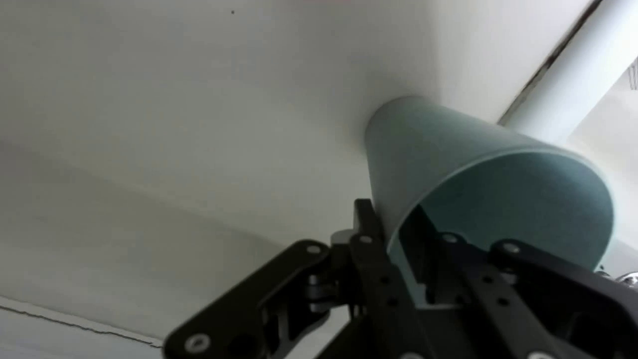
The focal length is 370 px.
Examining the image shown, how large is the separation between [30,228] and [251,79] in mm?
147

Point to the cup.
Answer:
[424, 134]

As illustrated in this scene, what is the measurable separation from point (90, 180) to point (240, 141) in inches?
3.97

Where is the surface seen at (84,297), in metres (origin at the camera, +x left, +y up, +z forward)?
(0.122, -0.060, 0.188)

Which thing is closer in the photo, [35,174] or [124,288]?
[124,288]

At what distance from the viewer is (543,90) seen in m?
0.234

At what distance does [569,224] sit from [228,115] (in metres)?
0.191

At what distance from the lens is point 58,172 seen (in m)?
0.233

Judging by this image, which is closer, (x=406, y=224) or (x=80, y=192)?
(x=406, y=224)

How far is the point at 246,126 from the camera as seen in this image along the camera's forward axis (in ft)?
0.777

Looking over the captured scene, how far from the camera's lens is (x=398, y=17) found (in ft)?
0.702

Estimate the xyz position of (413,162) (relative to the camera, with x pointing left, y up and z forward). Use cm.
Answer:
(-3.6, 0.7, 14.3)

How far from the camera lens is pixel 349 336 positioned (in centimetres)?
8.7

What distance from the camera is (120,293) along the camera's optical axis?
7.77 inches

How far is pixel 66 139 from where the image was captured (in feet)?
0.758

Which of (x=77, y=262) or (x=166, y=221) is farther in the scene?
(x=166, y=221)

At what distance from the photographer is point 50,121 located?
0.225 m

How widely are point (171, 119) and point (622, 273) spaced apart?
389mm
